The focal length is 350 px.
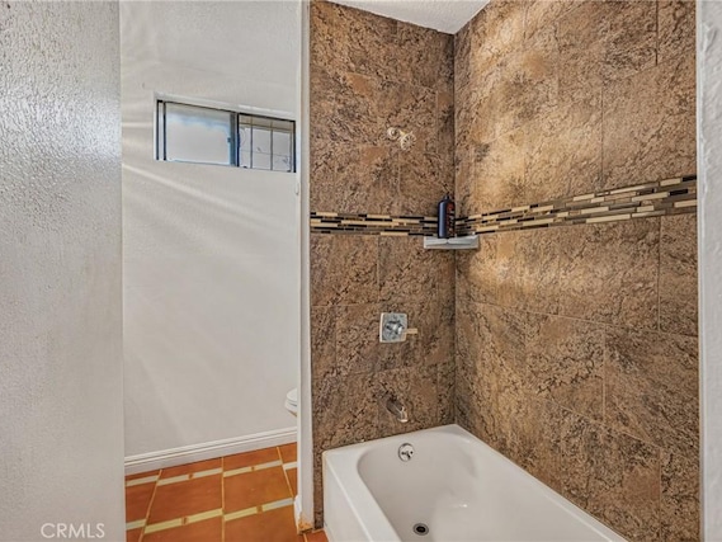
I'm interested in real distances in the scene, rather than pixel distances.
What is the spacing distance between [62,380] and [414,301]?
4.77ft

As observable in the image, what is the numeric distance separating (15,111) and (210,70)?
210cm

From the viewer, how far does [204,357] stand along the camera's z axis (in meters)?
2.32

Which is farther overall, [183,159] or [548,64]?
[183,159]

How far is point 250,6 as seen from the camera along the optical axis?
1854 mm

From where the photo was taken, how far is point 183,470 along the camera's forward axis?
220 cm

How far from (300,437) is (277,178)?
1677 mm

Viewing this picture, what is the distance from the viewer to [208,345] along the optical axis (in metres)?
2.33

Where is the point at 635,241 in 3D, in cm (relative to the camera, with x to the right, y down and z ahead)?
(89, -9, 111)

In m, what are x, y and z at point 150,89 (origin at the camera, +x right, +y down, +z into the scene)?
(-1.30, -1.13, 2.19)

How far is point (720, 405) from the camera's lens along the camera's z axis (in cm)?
28

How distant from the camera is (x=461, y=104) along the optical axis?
1883 millimetres

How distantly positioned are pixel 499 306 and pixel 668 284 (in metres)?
0.69

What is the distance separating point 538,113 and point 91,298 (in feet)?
5.51

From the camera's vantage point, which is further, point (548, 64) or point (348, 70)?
point (348, 70)

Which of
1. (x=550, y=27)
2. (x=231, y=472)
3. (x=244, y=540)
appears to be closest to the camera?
(x=550, y=27)

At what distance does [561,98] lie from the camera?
4.37ft

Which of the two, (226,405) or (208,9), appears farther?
(226,405)

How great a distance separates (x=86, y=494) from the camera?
2.75ft

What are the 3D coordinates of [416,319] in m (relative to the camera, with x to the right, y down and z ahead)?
(0.30, 0.26, 1.87)

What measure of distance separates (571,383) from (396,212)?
3.57 feet

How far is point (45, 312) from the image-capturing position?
65cm

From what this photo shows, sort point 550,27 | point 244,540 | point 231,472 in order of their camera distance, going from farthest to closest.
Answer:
point 231,472 > point 244,540 > point 550,27
